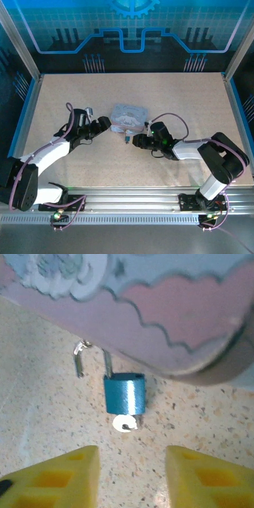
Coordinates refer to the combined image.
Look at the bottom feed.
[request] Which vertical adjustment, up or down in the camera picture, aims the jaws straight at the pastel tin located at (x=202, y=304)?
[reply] Per the wrist feed, pointing the jaws at the pastel tin located at (x=202, y=304) needs a move up.
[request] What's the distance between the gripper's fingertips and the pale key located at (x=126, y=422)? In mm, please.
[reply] The straight-line distance between the gripper tips and the pale key located at (x=126, y=422) is 51 mm.
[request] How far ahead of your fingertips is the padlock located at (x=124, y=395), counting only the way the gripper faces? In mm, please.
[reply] The remaining forward travel before the fingers are even with the padlock located at (x=124, y=395) is 43 mm.
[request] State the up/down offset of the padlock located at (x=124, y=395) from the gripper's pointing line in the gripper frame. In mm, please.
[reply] In end-effector coordinates, the vertical delta from the gripper's pointing axis to the padlock located at (x=124, y=395) is 3 mm up.
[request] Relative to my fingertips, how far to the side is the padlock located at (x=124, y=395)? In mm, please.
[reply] Measured left/right from the fingertips, the padlock located at (x=124, y=395) sits 5 mm left.
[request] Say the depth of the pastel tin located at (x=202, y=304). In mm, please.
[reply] The z-distance from the camera to the pastel tin located at (x=202, y=304) is 43 mm.
